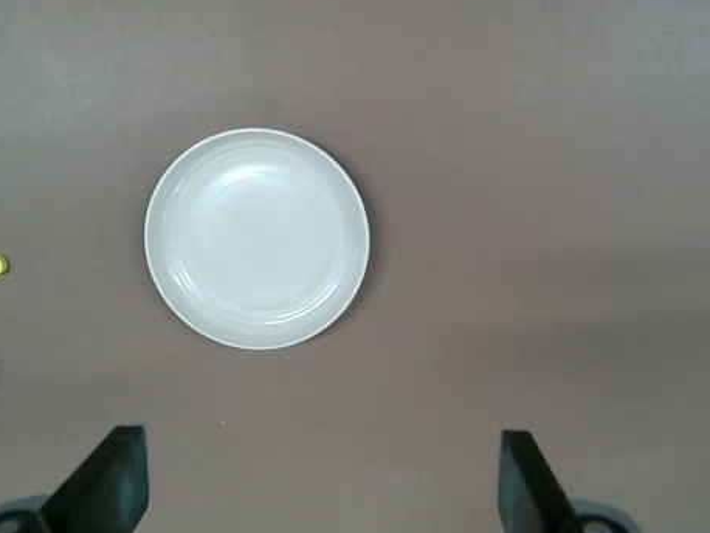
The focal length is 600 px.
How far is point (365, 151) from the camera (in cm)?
54.4
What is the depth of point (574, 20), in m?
0.53
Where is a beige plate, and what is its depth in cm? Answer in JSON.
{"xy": [259, 239], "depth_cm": 55.0}
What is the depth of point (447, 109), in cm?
53.9
